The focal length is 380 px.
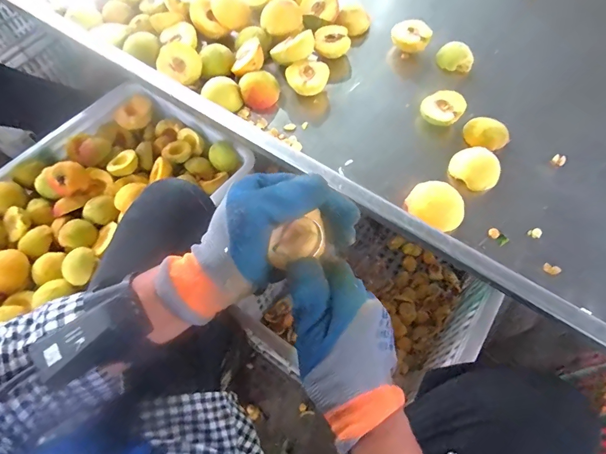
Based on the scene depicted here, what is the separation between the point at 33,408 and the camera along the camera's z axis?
0.270 m

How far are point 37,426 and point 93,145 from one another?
558 mm

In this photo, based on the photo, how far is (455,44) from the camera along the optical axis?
1.840 feet

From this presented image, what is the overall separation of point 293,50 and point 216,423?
1.603 ft

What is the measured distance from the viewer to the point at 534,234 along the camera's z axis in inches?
17.86

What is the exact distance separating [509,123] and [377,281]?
402mm

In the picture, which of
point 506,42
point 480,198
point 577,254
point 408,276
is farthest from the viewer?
point 408,276

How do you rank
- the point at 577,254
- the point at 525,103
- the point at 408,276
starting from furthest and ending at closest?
the point at 408,276 > the point at 525,103 > the point at 577,254

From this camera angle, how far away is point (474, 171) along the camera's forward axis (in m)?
0.480

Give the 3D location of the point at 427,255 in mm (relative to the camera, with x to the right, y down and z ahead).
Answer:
(277, 64, 853)

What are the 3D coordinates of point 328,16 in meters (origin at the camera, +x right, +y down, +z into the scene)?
(0.039, -0.332, 0.604)

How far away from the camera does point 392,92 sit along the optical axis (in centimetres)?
56.2

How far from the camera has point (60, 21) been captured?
592mm

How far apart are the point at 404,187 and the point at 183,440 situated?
37.8 cm

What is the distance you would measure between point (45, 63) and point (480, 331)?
3.516 feet

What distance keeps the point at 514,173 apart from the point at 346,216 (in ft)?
1.019

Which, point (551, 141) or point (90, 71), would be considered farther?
point (90, 71)

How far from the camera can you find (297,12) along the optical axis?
59.5cm

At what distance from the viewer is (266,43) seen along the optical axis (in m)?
0.599

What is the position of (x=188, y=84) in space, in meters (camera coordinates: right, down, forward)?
(-0.166, -0.208, 0.559)

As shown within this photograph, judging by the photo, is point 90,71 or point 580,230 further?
point 90,71

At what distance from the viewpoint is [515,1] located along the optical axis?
2.114ft

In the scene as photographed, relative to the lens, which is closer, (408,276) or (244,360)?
(244,360)
